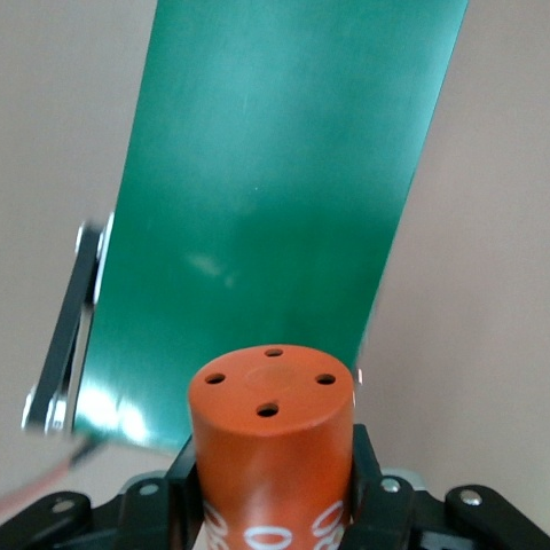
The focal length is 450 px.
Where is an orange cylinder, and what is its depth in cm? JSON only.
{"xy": [272, 406], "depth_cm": 11.0}
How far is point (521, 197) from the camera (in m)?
0.319
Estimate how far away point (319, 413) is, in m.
0.105
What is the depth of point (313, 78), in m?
0.223
